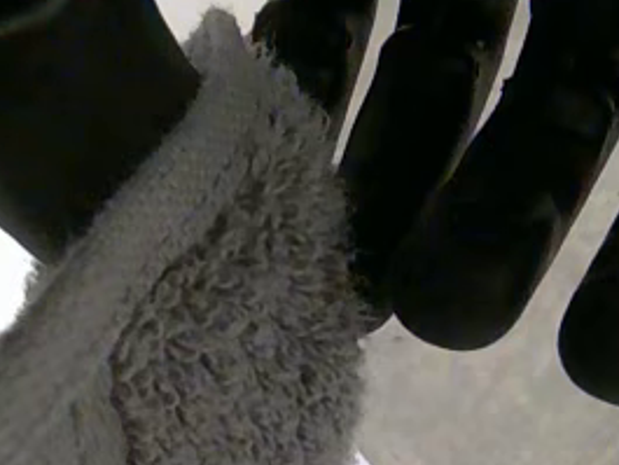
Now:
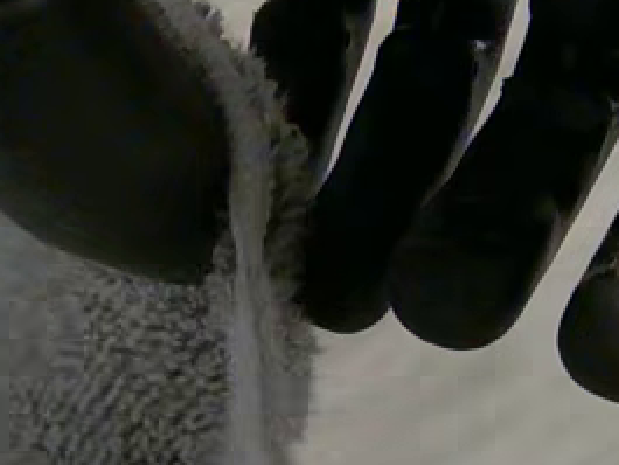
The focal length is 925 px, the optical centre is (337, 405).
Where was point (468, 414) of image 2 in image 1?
out of view
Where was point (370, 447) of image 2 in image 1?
out of view
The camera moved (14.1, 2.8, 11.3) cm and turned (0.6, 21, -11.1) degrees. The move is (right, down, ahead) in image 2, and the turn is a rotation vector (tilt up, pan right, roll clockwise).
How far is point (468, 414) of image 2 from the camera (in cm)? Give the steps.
In image 1: out of view, so can't triangulate
Depth: about 58.1 cm
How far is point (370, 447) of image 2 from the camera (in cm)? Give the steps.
In image 1: out of view, so can't triangulate
Depth: about 59.0 cm
